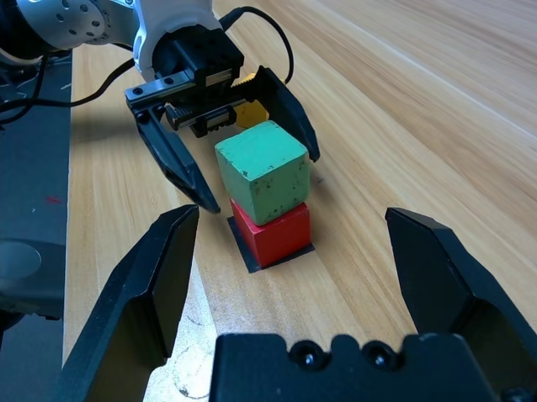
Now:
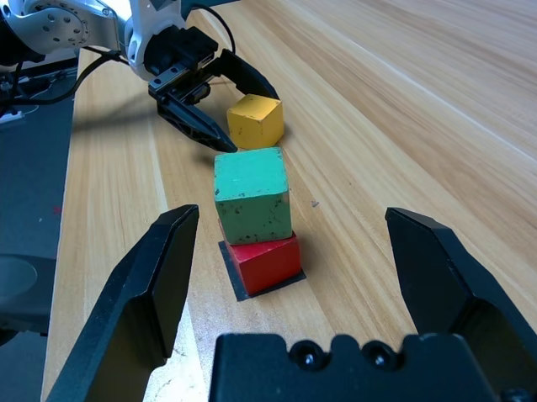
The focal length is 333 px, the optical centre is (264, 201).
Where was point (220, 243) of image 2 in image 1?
[229, 219]
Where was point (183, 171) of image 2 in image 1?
hidden
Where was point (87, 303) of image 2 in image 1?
[100, 279]
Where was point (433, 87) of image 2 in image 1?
[431, 66]
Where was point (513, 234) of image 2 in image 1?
[513, 204]
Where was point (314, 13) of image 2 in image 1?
out of view
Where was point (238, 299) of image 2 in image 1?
[250, 271]
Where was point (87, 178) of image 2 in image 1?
[91, 160]
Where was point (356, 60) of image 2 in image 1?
[355, 41]
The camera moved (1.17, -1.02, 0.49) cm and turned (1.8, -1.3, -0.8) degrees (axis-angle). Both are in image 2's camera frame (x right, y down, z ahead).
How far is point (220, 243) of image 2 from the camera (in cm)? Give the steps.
Same point in image 1: (229, 219)
Lens distortion: small
Without the rotation = (229, 219) rotated by (-1.8, 1.3, 0.8) degrees = (236, 229)
Shift in x = 236 - 220 = 16 px
Pixels from centre = 236 - 264 = -28 px
Depth = (focal length * move right - pixels from centre * move ahead) / shift = (333 * 1.17 - (-28) * 0.49) / 16 = (389.61 - (-13.72)) / 16 = 403.33 / 16 = 25.2 cm
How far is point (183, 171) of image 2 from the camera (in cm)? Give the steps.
Same point in image 1: hidden, so can't triangulate
Depth: about 32.0 cm
